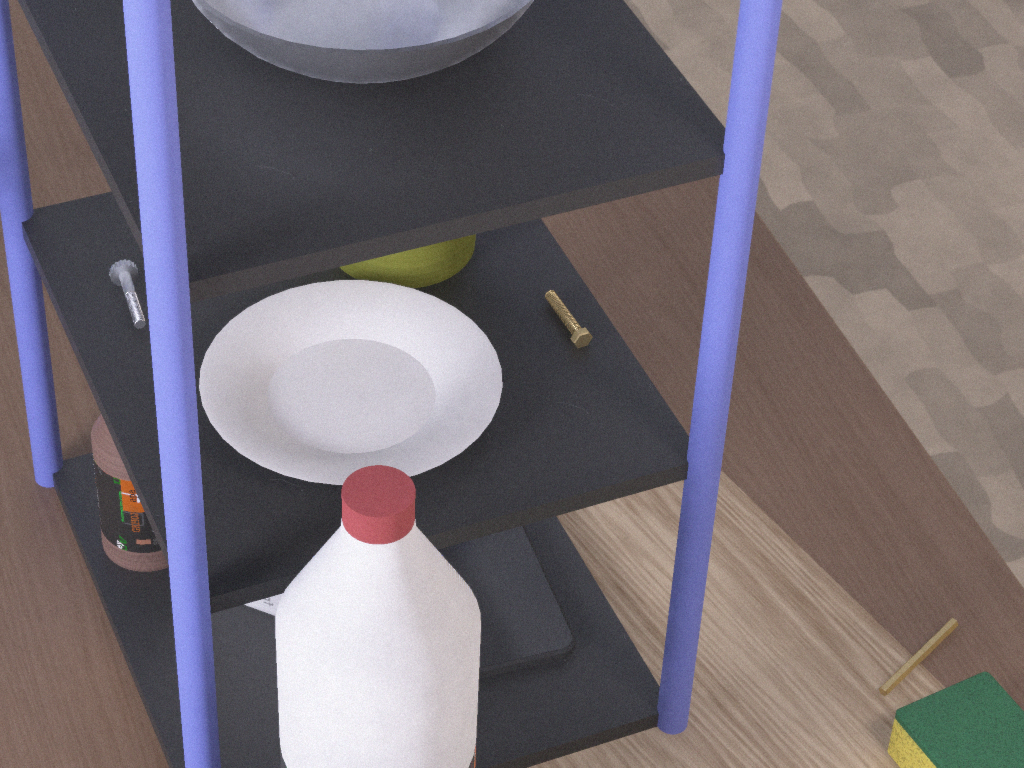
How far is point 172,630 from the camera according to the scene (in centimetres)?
135.9

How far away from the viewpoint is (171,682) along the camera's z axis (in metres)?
1.332

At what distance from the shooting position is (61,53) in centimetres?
111.3

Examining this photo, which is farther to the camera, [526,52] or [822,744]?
[822,744]

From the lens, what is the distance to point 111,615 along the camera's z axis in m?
1.365

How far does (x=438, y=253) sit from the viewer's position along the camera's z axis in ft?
4.200

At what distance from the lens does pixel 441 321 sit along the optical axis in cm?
125.2

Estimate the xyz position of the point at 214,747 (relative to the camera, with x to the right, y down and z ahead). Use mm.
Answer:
(-141, 172, 1186)

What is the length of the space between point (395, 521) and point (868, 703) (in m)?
0.431

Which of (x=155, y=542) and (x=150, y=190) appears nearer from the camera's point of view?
(x=150, y=190)

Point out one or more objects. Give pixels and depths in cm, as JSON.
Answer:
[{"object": "plate", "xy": [350, 380], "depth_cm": 123.1}]

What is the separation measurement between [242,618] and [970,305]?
141.3cm

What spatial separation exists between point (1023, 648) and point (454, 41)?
1.766 ft

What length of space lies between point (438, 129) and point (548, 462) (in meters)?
0.195

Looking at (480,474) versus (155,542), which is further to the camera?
(155,542)

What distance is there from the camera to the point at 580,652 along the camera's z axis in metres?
1.358

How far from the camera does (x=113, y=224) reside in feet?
4.326

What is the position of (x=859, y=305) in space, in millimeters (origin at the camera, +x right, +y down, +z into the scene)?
(362, -82, 2610)
